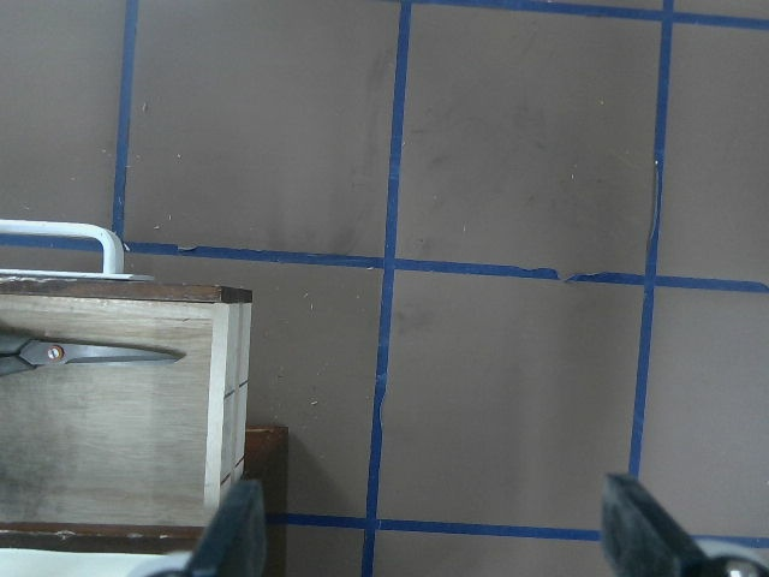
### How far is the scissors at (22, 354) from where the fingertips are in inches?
12.8 in

